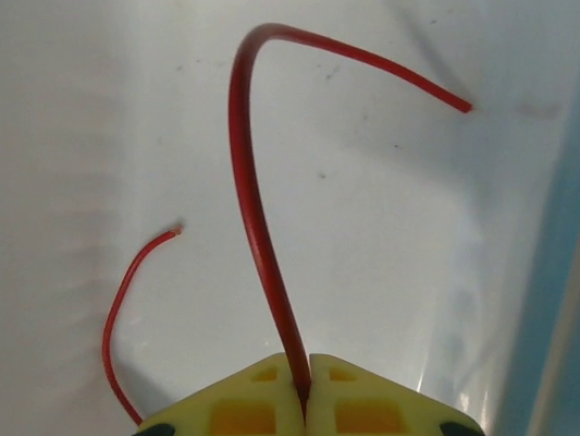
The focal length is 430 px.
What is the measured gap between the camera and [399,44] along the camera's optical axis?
13.0 centimetres

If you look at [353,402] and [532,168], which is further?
[532,168]

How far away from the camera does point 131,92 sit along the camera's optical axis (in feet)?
0.542

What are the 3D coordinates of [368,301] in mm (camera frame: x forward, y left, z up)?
(147, -27, -29)

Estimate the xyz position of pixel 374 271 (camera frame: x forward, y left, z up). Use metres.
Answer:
(0.144, -0.029, -0.018)

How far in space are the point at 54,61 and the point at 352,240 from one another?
0.116 metres

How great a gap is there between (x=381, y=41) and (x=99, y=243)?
133 millimetres

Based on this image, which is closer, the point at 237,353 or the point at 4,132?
the point at 4,132

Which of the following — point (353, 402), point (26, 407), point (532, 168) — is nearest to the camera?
point (353, 402)

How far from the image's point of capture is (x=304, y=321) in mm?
158

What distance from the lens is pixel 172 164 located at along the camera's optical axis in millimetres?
169

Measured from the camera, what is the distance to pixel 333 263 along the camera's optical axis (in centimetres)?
15.0

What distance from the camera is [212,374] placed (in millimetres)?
178

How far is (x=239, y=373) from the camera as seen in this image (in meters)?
0.081

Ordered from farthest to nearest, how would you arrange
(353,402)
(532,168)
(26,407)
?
(26,407), (532,168), (353,402)

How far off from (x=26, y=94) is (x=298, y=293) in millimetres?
112

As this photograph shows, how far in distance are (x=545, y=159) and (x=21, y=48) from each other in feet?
0.524

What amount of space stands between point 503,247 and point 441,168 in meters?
0.030

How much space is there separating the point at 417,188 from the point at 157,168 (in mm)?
101

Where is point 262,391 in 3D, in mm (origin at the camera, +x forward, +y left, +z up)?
(74, 5, -30)

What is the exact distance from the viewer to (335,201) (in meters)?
0.146

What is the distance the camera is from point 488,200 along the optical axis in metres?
0.123

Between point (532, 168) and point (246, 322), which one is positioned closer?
point (532, 168)
